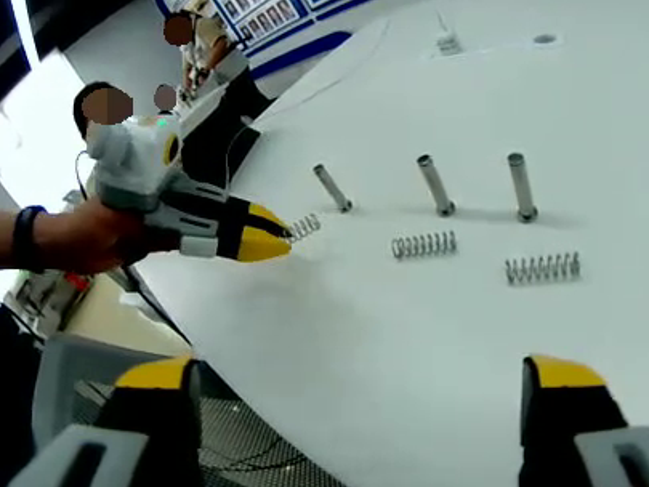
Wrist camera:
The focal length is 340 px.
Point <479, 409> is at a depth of 16.4 cm.
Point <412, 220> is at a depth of 29.4 cm.
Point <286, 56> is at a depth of 310.5 cm.
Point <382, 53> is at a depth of 67.6 cm.
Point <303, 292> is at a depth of 31.3 cm.
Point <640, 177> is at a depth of 17.3 cm.
